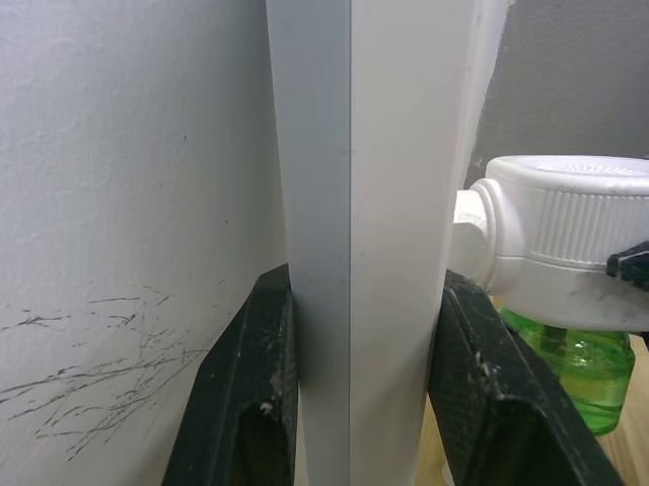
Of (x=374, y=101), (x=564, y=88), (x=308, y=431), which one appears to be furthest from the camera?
(x=564, y=88)

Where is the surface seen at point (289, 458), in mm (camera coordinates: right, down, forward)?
(-6, 34, 63)

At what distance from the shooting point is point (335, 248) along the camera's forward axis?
0.067 m

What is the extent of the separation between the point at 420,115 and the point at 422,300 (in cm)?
3.1

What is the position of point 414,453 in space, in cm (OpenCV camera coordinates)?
(2.1, 4.9, 9.2)

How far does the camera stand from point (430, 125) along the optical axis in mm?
61

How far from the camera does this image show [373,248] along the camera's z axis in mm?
66

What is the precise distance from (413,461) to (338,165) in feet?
0.241

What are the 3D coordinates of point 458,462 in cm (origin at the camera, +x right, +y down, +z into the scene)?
(2.2, 3.6, 6.6)

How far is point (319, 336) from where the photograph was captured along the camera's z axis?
0.076 m

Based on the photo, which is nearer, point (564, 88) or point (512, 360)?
point (512, 360)

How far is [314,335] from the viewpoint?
0.250ft

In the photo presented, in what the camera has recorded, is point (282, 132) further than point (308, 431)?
No

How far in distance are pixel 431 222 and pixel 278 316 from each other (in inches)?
1.20

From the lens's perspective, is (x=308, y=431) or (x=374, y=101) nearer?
(x=374, y=101)

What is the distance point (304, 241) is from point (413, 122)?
0.026 metres

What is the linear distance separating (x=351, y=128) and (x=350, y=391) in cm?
4.9

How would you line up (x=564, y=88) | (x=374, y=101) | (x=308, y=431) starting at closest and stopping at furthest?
(x=374, y=101) < (x=308, y=431) < (x=564, y=88)

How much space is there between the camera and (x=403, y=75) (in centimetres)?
5.8

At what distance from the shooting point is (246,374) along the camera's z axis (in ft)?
0.201

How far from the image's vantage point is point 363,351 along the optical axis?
0.240 ft

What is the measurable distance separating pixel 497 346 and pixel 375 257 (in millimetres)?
24

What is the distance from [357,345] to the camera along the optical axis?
73 millimetres
